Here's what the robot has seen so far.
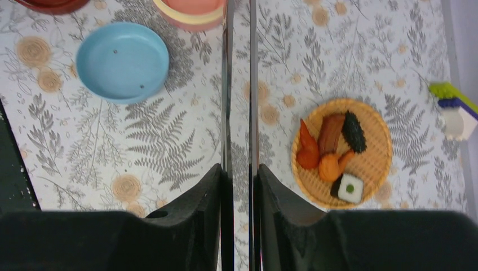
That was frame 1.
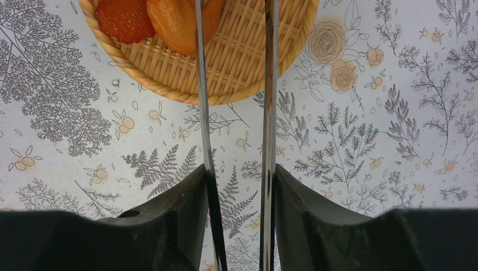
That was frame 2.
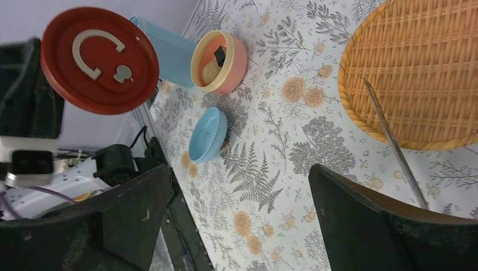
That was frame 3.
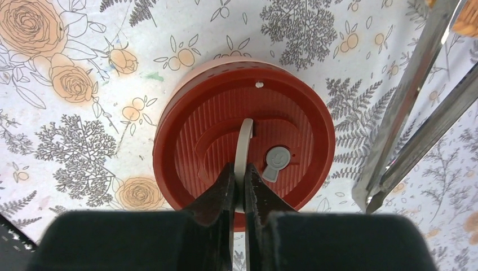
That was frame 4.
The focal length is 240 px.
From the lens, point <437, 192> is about 29.4 centimetres away.
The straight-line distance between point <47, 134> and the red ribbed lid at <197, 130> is 13.1 centimetres.
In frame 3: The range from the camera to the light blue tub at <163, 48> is 48.2 centimetres.
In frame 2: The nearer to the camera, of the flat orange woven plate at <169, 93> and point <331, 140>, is the flat orange woven plate at <169, 93>.
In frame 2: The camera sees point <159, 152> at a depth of 23.9 centimetres.
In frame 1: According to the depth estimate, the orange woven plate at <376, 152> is 40.7 centimetres from the camera.
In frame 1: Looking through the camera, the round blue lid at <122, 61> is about 32.9 centimetres away.
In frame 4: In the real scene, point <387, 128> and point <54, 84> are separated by 26.1 centimetres, point to point.
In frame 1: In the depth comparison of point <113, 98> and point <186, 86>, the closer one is point <113, 98>.
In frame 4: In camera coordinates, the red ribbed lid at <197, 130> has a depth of 13.6 centimetres.
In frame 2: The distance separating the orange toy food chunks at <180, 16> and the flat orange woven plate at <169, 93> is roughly 5.8 centimetres.
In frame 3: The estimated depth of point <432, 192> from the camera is 24.4 centimetres.
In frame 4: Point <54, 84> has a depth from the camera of 17.0 centimetres.
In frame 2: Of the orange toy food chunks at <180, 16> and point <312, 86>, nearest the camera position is the orange toy food chunks at <180, 16>.
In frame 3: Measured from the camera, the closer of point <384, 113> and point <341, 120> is point <384, 113>.
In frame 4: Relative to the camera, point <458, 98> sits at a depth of 20.7 centimetres.
